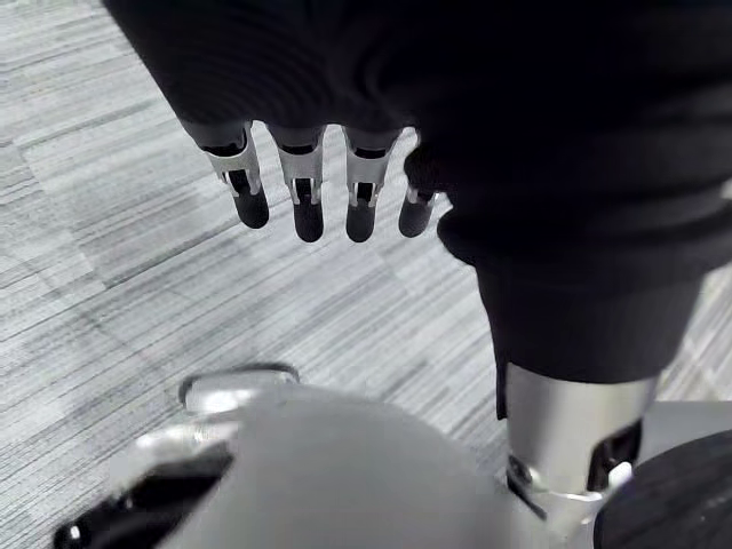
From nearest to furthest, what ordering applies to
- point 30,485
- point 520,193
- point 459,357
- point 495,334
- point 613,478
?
point 520,193, point 495,334, point 613,478, point 30,485, point 459,357

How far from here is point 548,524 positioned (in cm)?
18.6

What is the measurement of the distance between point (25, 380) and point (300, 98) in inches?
25.73

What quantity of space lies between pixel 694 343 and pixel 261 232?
110.0cm

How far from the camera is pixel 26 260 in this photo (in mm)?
517

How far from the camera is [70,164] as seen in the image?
56.4 centimetres

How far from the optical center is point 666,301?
7.5 centimetres

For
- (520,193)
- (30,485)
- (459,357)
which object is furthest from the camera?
(459,357)

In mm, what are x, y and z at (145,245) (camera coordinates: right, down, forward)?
(-376, -67, 570)

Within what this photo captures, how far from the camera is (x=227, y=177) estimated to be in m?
0.140

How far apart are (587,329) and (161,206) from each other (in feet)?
2.199

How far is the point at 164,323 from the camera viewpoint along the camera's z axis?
552mm

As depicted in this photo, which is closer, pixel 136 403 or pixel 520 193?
pixel 520 193

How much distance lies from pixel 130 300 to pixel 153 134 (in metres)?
0.301

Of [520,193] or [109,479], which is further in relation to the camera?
[109,479]

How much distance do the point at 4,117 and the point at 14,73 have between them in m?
0.086

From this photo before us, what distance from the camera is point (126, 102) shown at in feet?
2.017

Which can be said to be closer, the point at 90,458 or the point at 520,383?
the point at 520,383

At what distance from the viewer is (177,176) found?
0.611 meters

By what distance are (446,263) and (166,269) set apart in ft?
1.716

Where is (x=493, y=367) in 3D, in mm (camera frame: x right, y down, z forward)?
(243, 167, 703)

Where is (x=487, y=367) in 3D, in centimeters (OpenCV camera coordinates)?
(23.1, 16.6, 70.0)

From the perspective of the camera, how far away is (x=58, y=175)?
0.555 meters
